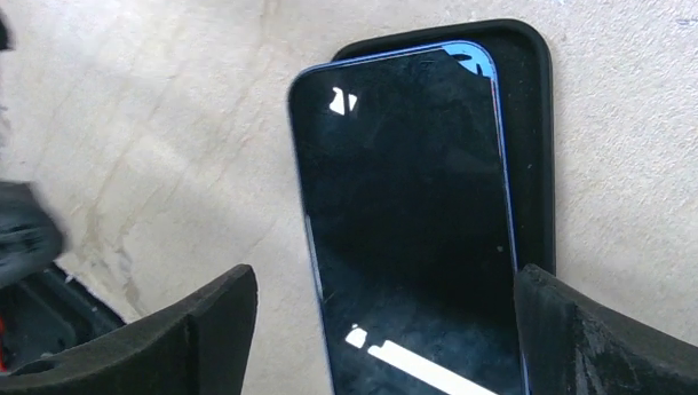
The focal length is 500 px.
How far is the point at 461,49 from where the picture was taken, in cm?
Approx. 15.0cm.
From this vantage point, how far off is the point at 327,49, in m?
Approx. 0.185m.
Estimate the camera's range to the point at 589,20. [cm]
Approx. 14.3cm.
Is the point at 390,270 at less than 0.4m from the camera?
Yep.
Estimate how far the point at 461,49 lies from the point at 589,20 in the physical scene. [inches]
Approx. 1.5in.
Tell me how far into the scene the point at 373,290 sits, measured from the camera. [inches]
Approx. 6.7in.
